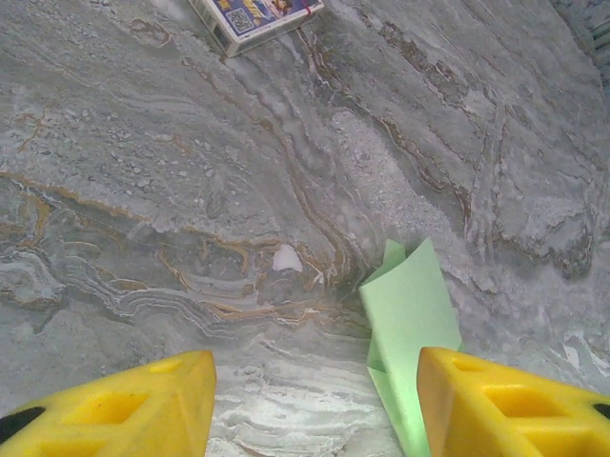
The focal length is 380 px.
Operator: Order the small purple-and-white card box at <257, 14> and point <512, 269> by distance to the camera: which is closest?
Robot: the small purple-and-white card box at <257, 14>
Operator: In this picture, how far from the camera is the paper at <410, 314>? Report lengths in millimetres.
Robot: roughly 263mm
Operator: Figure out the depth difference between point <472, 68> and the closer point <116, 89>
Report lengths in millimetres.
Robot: roughly 197mm
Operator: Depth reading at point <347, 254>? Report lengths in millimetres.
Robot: roughly 269mm
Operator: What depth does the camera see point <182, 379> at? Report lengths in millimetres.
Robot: roughly 74mm
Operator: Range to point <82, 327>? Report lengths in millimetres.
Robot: roughly 178mm
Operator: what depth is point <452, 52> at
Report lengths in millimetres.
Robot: roughly 388mm
